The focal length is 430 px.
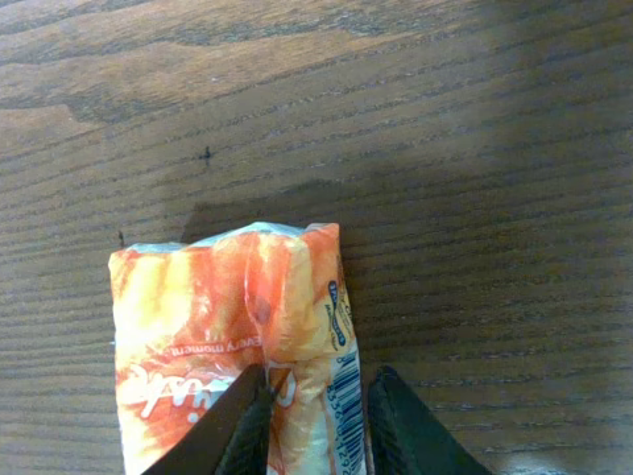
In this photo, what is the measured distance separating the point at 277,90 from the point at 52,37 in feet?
0.278

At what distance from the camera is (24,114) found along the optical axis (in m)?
0.142

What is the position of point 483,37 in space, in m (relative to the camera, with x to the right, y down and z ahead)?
(0.038, -0.045, 0.096)

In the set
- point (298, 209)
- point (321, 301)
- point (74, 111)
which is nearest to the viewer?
point (321, 301)

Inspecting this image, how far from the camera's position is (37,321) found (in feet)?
0.461

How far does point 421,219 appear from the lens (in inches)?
3.97

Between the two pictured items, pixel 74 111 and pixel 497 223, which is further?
pixel 74 111

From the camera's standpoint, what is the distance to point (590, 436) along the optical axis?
0.090 m

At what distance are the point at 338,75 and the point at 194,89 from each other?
0.042m

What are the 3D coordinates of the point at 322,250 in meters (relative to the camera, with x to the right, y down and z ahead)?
(0.001, 0.003, 0.090)

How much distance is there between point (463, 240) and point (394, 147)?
0.089 feet

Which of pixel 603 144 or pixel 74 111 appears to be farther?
pixel 74 111

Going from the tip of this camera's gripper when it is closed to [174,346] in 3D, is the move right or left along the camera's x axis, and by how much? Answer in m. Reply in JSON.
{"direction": "left", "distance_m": 0.030}

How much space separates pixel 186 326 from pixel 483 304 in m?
0.067

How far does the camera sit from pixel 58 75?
0.137 m

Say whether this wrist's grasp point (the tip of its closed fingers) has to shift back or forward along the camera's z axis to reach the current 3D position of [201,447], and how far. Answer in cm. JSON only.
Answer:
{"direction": "back", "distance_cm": 3.4}

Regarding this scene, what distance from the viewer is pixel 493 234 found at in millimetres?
96

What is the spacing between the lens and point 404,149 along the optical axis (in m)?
0.102

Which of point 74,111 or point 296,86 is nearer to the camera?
point 296,86

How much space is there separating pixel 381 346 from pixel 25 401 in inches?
4.85

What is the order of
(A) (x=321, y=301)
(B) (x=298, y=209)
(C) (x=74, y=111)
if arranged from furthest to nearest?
1. (C) (x=74, y=111)
2. (B) (x=298, y=209)
3. (A) (x=321, y=301)

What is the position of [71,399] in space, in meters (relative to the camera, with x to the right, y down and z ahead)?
(-0.078, 0.052, 0.135)

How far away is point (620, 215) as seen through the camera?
0.288ft

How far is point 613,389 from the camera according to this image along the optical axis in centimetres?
8.8

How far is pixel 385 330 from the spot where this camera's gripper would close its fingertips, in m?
0.023

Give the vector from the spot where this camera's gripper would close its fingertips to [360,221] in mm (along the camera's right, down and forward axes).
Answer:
(12, -38, 10)

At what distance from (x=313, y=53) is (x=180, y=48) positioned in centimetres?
4.1
